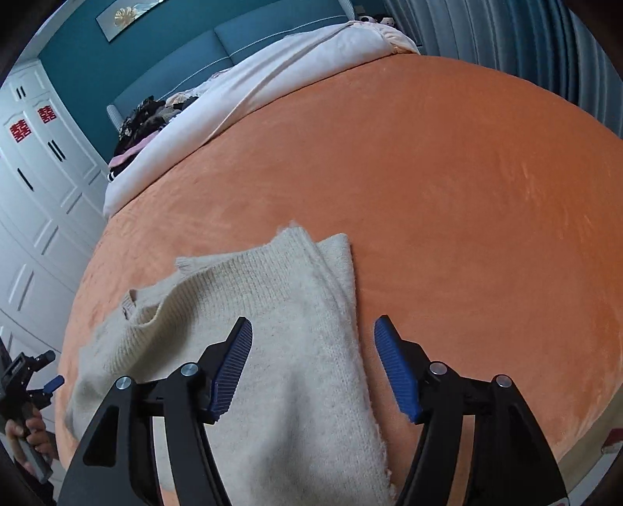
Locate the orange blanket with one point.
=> [467, 194]
